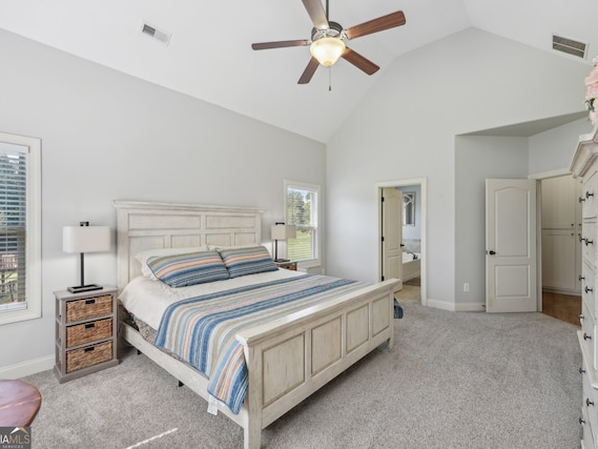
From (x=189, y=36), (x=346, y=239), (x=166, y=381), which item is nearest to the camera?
(x=166, y=381)

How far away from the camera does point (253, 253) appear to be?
3.81 meters

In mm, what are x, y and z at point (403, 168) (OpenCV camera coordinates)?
(1736, -927, 5030)

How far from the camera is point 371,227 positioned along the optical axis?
215 inches

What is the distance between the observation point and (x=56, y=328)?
2.80m

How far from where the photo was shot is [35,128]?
2767mm

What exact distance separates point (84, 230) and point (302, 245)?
11.8ft

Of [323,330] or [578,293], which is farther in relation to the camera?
[578,293]

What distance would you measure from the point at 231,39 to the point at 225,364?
3.47 meters

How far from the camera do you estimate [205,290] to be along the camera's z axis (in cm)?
287

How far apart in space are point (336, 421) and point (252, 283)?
1.54m

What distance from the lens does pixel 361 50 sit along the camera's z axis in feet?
14.8

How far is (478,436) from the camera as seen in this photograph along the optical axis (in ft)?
6.26

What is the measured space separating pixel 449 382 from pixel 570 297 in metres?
4.33

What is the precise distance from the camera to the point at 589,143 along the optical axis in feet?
3.86

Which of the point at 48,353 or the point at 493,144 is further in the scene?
the point at 493,144

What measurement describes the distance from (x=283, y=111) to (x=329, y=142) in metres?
1.44

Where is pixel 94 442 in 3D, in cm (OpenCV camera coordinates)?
(-128, 136, 189)

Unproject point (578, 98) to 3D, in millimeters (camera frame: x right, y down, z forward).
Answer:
(3282, -1479, 3531)

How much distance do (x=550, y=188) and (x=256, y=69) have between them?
5.57 m

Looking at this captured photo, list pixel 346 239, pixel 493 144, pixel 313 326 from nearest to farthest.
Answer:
1. pixel 313 326
2. pixel 493 144
3. pixel 346 239

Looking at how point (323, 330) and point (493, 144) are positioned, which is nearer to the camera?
point (323, 330)

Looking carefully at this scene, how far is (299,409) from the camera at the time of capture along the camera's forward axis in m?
2.18
